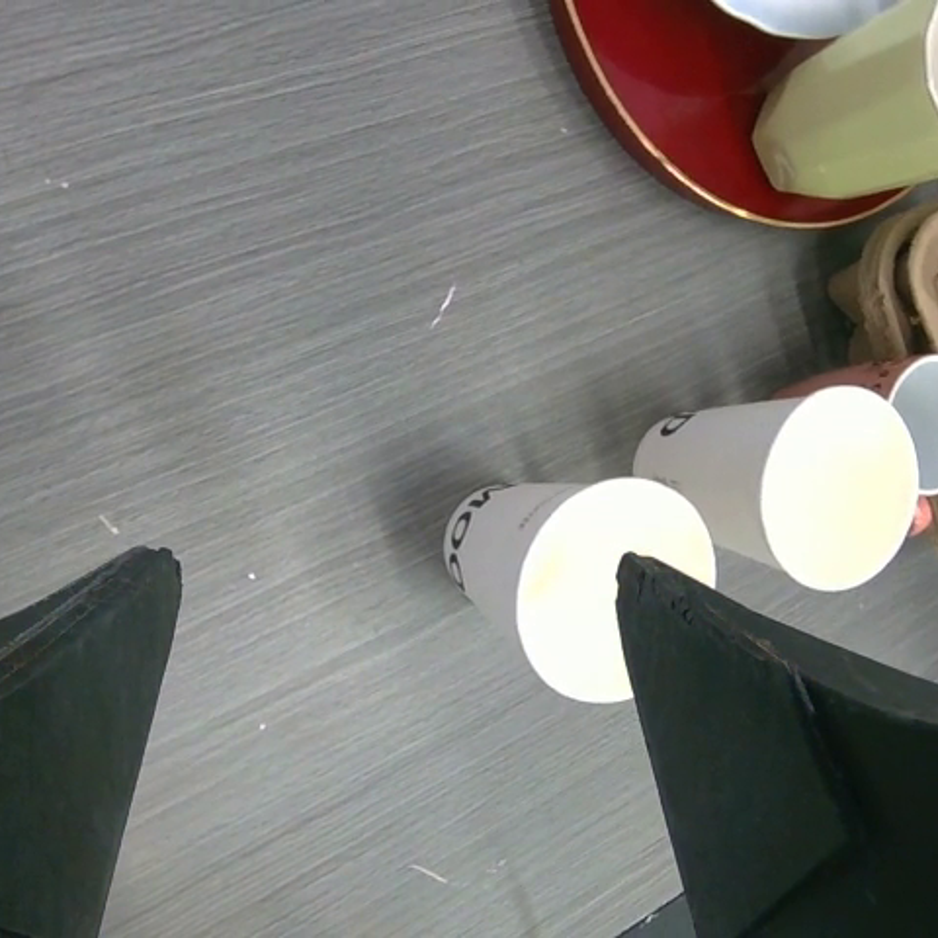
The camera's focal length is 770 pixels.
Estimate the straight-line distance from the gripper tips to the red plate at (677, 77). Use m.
0.374 metres.
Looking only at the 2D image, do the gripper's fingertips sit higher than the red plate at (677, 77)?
No.
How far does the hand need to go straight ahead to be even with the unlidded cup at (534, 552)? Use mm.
75 millimetres.
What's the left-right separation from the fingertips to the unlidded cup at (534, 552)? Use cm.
Right: 4.9 centimetres.
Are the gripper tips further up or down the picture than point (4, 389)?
Down.
